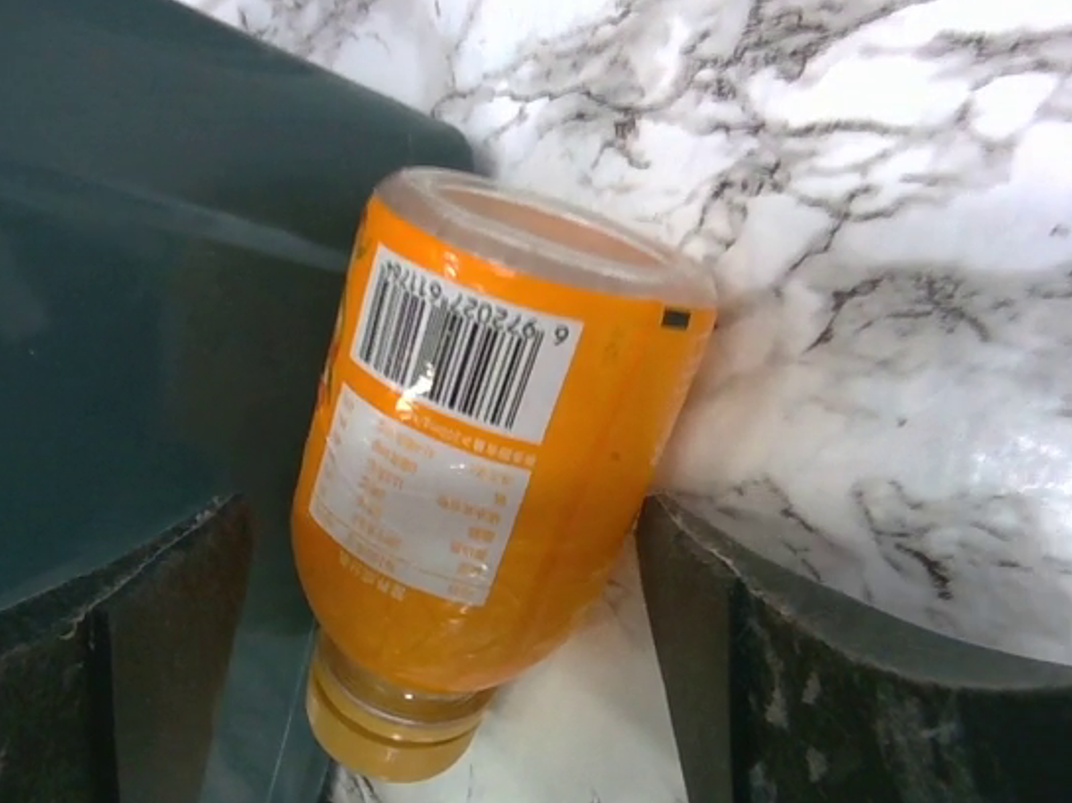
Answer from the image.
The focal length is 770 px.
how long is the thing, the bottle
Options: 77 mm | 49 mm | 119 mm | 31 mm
119 mm
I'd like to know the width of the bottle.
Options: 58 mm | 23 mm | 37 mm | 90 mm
58 mm
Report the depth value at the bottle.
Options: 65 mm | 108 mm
108 mm
